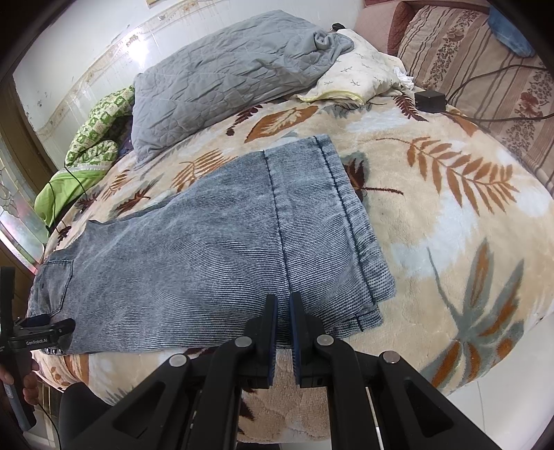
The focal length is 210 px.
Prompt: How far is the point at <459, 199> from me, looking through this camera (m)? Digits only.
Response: 0.146

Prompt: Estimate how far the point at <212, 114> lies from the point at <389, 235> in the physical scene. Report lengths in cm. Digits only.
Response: 50.3

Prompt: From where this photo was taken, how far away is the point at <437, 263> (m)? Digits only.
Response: 0.124

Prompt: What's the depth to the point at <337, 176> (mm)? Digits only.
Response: 175

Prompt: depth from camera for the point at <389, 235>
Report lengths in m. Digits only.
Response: 0.149

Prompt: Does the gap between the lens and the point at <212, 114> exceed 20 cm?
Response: yes

